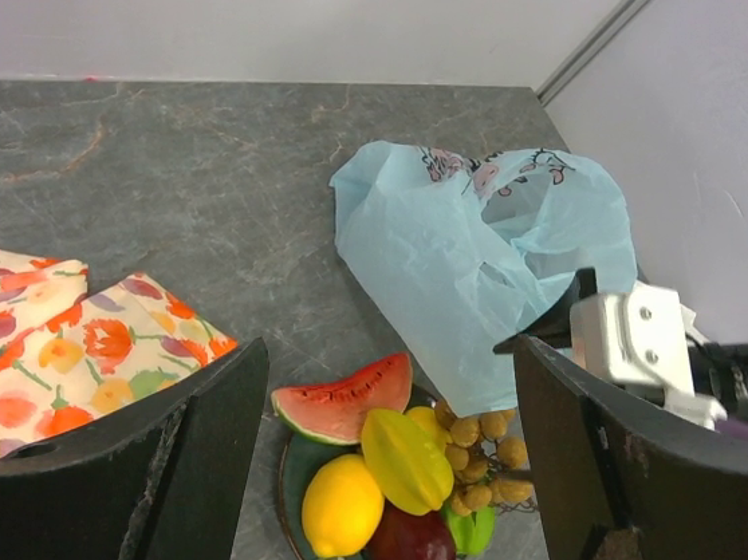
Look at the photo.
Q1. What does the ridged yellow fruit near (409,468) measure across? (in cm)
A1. around 5.9 cm

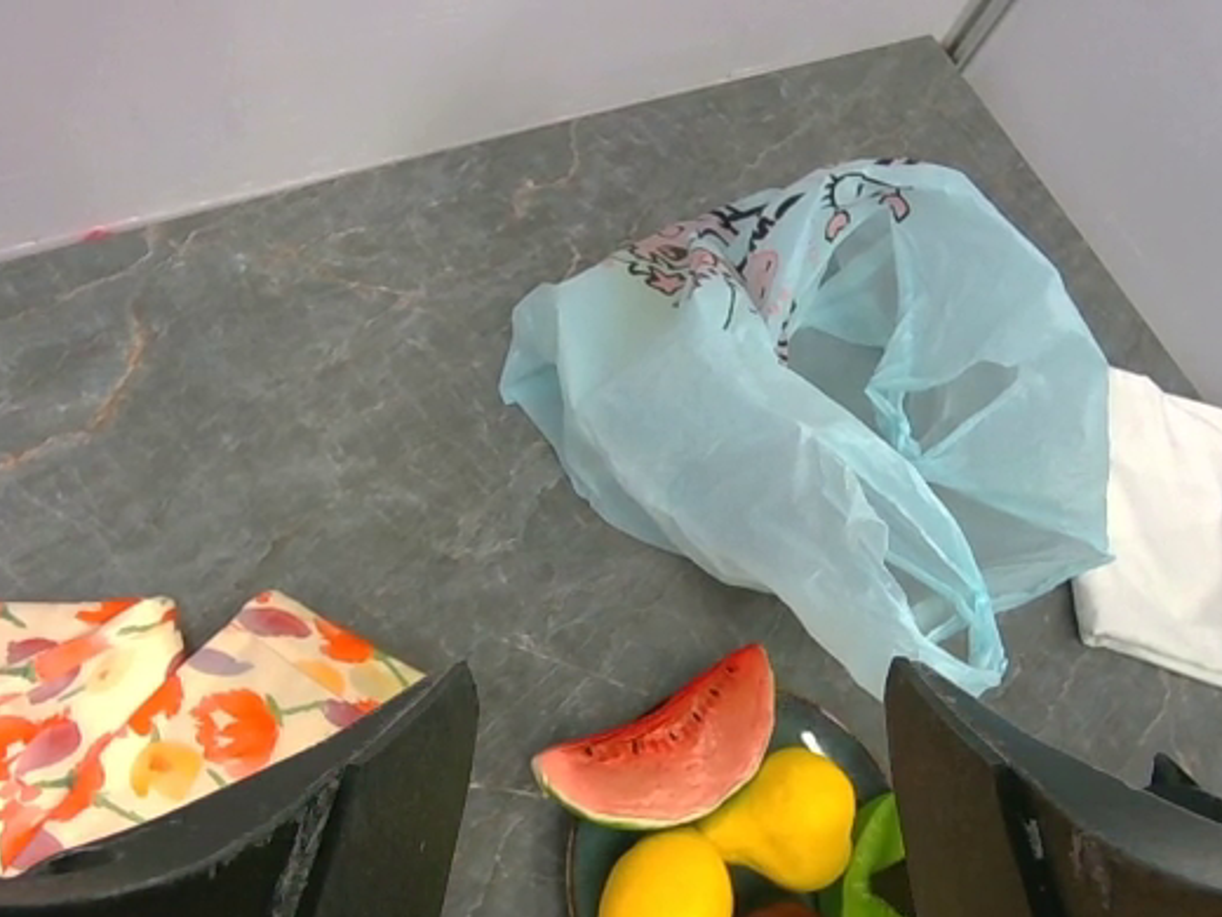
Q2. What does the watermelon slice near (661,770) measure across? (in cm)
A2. around 5.8 cm

